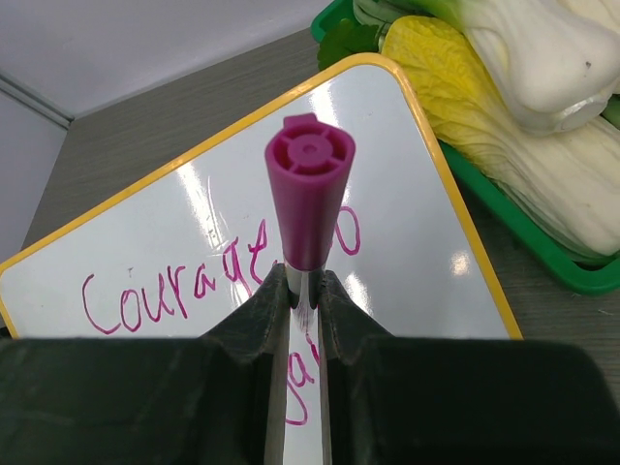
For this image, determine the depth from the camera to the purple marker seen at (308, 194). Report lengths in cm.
I'd say 6.2 centimetres.
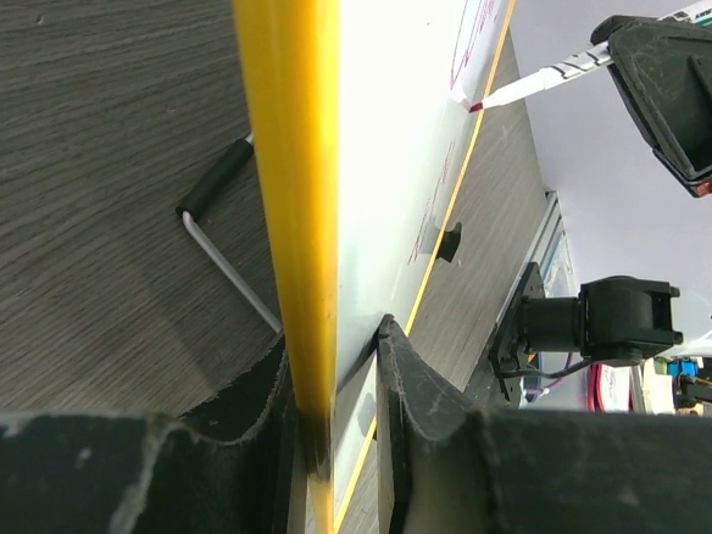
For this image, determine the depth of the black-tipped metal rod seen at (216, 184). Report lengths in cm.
I'd say 21.9 centimetres.
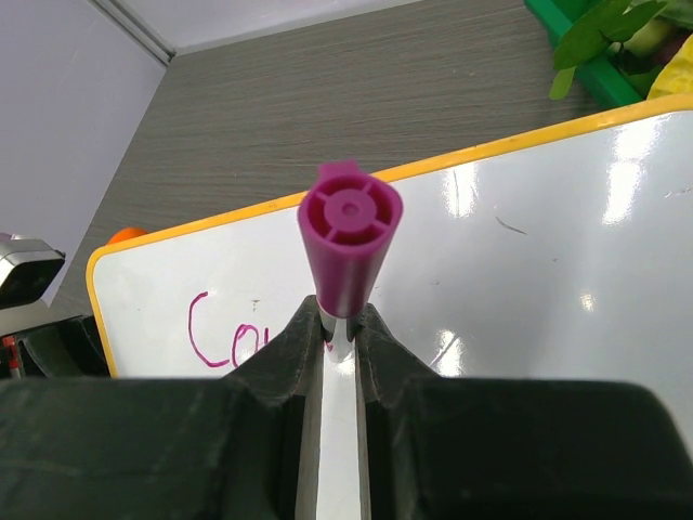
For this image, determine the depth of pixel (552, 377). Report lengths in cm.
I'd say 16.9 centimetres.
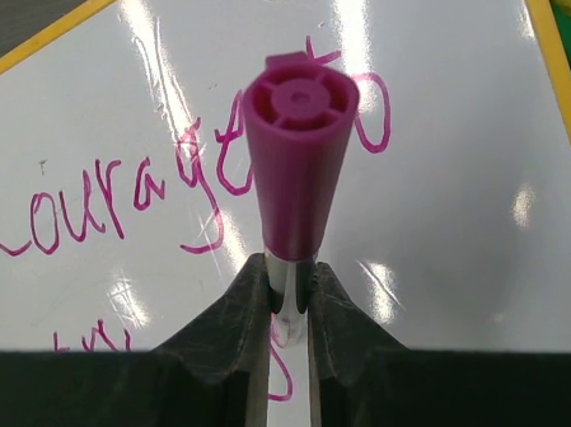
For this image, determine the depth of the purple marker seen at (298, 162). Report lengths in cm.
I'd say 6.1 centimetres.
